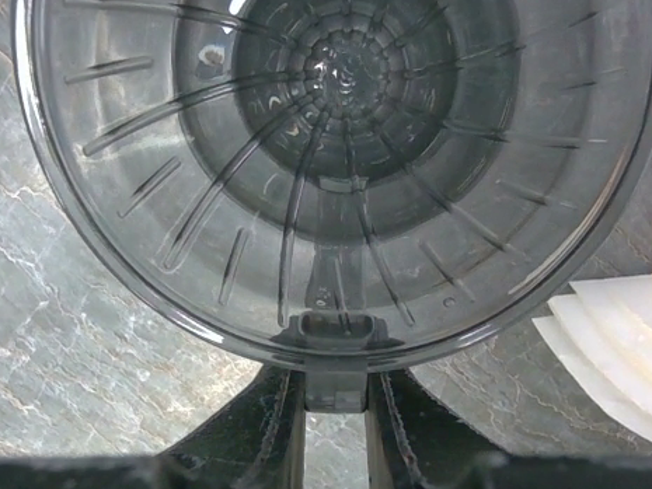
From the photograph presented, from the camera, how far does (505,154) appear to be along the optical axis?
0.12 metres

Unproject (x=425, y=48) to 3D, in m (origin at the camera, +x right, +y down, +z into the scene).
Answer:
(0.024, -0.047, 0.147)

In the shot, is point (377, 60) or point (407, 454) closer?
point (407, 454)

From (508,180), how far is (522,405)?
0.21 m

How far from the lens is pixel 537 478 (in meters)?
0.03

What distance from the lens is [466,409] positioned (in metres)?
0.30

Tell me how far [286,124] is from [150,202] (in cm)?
5.2

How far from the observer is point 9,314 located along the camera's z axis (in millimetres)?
299

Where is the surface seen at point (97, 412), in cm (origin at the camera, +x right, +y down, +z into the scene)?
(-11.7, 8.6, 30.8)

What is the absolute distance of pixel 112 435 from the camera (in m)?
0.31

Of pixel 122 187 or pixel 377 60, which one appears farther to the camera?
pixel 377 60

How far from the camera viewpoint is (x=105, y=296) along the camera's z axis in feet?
0.96

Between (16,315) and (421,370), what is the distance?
20.1 centimetres

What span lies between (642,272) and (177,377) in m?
0.23

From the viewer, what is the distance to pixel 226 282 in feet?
0.39

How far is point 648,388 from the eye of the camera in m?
0.22

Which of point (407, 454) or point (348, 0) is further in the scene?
point (348, 0)
